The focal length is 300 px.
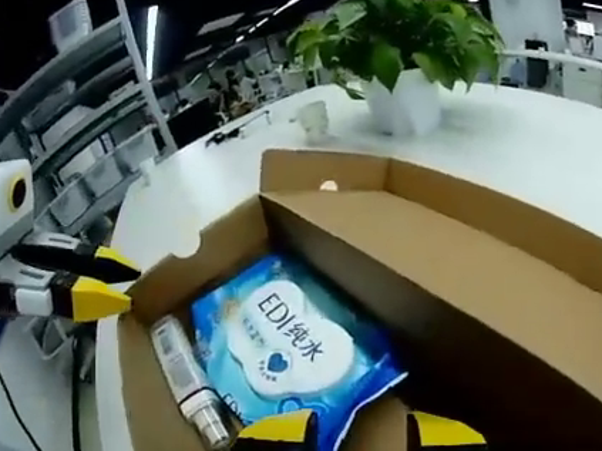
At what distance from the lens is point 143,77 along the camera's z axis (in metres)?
1.614

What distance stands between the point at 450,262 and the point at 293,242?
12.3cm

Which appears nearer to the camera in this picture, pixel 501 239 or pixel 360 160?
pixel 501 239

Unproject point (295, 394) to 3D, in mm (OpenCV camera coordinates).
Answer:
(-7, 100, 160)

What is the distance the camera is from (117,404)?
23.4cm

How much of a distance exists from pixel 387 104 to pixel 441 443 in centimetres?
53.3

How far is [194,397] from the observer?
172 millimetres

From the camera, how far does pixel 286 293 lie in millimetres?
228

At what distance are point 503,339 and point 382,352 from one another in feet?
0.283

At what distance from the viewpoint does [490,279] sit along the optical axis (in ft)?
0.439

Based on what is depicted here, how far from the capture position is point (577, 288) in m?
0.138

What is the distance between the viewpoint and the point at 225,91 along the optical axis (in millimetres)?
5320

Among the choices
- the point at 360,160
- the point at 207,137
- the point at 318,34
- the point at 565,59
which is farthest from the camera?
the point at 565,59

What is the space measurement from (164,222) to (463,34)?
0.632 m

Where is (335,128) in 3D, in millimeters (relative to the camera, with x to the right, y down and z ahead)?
(73, -232, 691)

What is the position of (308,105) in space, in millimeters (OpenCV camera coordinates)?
(6, -260, 621)

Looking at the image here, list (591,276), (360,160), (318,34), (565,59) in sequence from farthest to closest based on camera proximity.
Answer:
(565,59), (318,34), (360,160), (591,276)

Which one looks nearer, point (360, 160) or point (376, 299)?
point (376, 299)

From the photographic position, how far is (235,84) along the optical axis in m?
5.385

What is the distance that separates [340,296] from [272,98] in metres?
5.722

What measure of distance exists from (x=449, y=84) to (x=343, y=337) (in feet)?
1.488

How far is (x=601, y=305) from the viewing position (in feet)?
0.380
